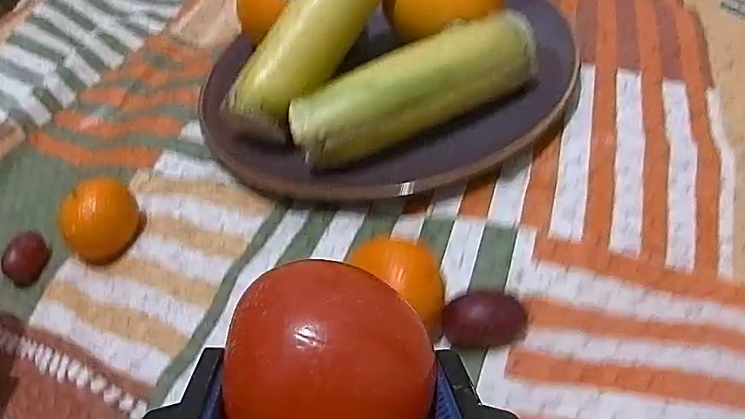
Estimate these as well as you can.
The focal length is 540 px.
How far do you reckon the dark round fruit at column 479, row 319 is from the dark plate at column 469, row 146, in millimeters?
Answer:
Approximately 84 millimeters.
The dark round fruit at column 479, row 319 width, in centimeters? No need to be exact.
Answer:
Approximately 2 centimeters.
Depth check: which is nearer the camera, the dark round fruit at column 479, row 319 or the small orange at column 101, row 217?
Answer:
The dark round fruit.
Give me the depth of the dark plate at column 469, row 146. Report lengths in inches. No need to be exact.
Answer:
Approximately 8 inches.
